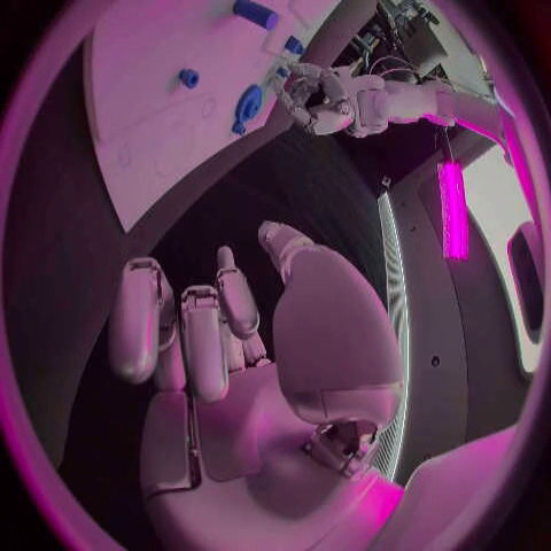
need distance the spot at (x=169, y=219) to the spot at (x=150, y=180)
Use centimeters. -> approx. 12.9 centimeters
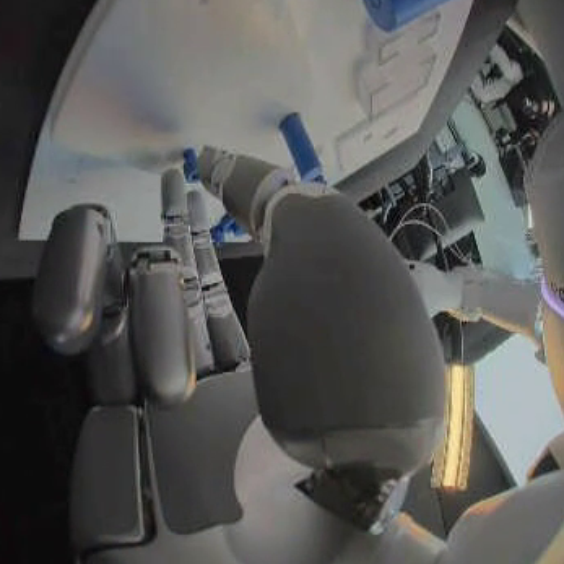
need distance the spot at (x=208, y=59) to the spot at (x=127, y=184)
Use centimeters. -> approx. 10.1 centimeters
